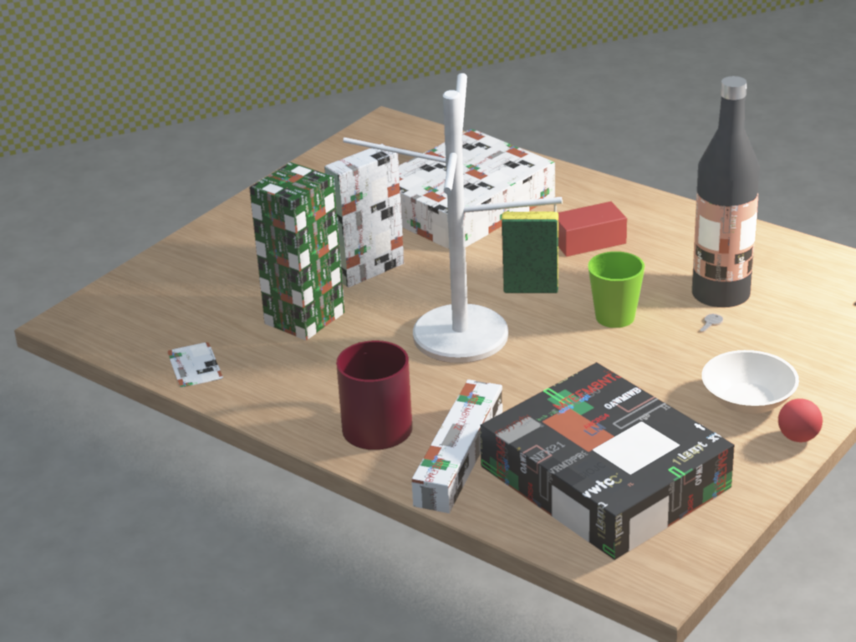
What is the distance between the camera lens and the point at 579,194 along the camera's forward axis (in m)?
2.468

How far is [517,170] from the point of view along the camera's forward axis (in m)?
2.418

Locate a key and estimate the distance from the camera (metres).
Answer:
(711, 321), 2.173 metres

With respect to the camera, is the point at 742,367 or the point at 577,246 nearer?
the point at 742,367

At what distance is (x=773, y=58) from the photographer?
4.744 m

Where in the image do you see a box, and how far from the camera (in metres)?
[368, 214], 2.248 metres

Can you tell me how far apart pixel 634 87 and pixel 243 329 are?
103.52 inches

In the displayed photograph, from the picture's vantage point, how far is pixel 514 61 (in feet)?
15.749

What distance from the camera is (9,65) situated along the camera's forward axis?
432.3cm

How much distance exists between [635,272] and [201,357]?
559mm

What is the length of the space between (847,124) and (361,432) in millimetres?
2759

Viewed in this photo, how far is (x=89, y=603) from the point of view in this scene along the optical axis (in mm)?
3001

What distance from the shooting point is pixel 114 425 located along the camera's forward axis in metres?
3.438

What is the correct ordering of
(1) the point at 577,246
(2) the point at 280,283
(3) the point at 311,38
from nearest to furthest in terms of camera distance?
(2) the point at 280,283 < (1) the point at 577,246 < (3) the point at 311,38

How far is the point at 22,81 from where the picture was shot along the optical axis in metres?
4.356

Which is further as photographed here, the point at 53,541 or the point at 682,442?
the point at 53,541

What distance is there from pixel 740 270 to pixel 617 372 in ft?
0.737

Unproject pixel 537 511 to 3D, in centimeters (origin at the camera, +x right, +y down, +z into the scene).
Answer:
(12.0, 20.9, 188.0)

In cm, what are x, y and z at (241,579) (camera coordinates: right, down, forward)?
(-33.1, 45.8, 303.7)
